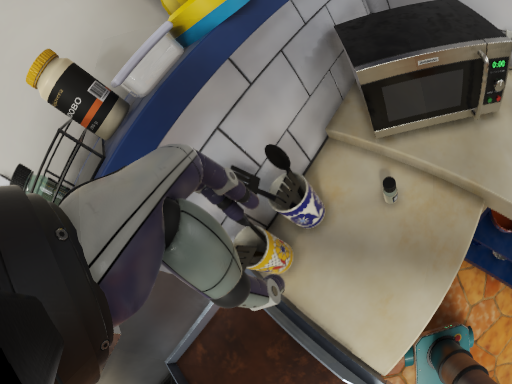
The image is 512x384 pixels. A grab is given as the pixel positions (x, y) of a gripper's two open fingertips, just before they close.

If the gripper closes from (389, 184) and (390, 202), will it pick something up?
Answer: No

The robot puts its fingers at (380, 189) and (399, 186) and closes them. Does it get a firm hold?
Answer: Yes

